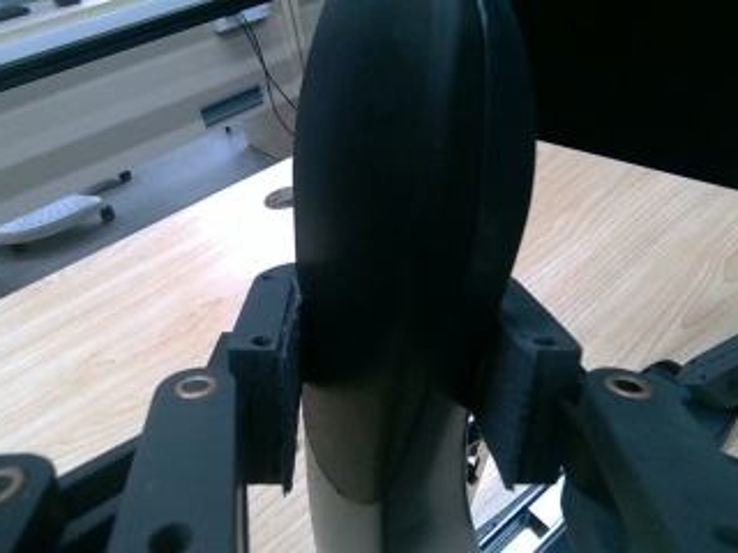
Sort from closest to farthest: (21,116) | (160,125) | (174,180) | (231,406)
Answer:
(231,406)
(21,116)
(160,125)
(174,180)

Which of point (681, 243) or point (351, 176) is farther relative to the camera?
point (681, 243)

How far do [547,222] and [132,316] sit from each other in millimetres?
369

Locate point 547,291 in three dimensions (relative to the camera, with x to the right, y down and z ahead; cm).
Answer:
(13.0, 1.1, 37.9)

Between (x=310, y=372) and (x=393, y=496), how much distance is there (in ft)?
0.089

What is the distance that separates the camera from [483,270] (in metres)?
0.076

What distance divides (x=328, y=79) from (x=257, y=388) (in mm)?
50

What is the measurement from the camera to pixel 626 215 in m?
0.438

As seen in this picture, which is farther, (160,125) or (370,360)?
(160,125)

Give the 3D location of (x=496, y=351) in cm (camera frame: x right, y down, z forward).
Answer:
(2.1, 1.2, 8.4)

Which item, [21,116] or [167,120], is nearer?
[21,116]

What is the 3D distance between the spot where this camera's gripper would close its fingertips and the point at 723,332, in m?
0.310

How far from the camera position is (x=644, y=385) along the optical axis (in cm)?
7.3

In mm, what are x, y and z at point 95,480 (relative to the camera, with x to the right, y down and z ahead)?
(-36, 27, 63)

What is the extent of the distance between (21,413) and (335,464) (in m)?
0.361

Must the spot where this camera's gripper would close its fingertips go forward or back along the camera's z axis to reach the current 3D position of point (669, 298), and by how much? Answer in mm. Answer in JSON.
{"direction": "forward", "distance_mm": 246}

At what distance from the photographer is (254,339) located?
77mm

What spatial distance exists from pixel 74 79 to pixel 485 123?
146.2cm

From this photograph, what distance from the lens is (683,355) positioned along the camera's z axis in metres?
0.321

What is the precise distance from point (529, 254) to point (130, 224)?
5.463 ft

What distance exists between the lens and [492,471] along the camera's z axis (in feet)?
0.906

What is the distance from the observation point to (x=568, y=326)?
350 millimetres

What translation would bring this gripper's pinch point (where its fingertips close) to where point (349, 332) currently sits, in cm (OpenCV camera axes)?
(-0.4, 0.3, -2.8)

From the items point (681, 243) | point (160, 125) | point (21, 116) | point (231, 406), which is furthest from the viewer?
point (160, 125)

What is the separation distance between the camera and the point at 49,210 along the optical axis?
1685 millimetres

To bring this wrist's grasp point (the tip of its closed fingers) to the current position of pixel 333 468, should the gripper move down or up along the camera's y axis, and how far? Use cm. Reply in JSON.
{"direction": "down", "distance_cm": 3.1}

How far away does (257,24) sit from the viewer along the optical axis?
4.667 feet
